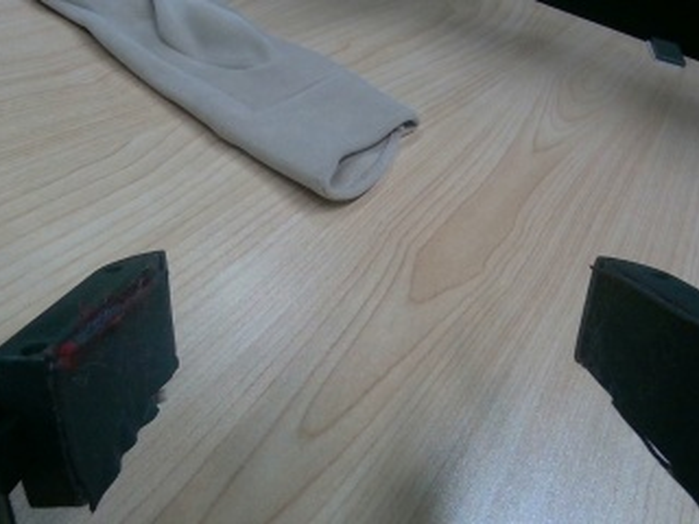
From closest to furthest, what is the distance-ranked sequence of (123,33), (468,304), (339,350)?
(339,350) < (468,304) < (123,33)

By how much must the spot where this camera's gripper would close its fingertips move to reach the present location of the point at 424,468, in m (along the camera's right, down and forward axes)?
(0.014, 0.045, 0.008)

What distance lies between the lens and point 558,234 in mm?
198

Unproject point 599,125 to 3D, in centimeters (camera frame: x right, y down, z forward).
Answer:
(14.2, -7.8, 27.4)

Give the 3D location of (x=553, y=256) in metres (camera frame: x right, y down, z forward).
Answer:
(0.080, -0.002, 0.188)

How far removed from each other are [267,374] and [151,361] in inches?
2.07

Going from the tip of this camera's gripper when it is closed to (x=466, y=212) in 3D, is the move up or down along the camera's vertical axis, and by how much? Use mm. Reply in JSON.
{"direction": "up", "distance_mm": 28}

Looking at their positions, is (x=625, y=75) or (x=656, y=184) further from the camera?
(x=625, y=75)

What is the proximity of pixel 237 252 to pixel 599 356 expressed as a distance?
112 mm

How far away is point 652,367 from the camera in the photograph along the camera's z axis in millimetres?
78

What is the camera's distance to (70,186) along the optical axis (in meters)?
0.167

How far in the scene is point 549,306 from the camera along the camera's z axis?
16.9 cm

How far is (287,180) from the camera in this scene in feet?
0.627

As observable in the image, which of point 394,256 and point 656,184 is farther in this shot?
point 656,184

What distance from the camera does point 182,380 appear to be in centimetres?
12.5

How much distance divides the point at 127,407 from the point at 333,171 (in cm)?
13.1

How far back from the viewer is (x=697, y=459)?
7.0 centimetres

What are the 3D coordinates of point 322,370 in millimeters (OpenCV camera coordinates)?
(-8, 31, 135)

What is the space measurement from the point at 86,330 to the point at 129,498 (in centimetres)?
6.1

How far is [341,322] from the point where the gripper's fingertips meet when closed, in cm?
3.7

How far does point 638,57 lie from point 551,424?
34.0 cm

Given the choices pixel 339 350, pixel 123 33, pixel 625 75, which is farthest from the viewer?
pixel 625 75

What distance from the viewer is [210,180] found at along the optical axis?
0.600ft

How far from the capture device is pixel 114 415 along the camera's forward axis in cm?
7.0

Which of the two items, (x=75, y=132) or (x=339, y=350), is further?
(x=75, y=132)

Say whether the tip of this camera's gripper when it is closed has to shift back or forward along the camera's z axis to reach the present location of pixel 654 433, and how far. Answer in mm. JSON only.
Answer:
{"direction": "back", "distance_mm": 36}

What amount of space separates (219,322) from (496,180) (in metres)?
0.142
